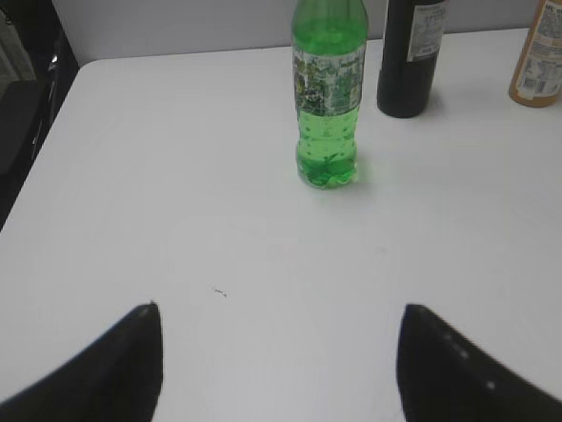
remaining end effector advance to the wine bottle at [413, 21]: 39 cm.
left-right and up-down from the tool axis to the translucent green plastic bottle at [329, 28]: 4 cm right; 8 cm up.
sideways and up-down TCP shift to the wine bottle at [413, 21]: 14 cm right; 9 cm up.
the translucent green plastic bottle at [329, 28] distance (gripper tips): 29 cm.
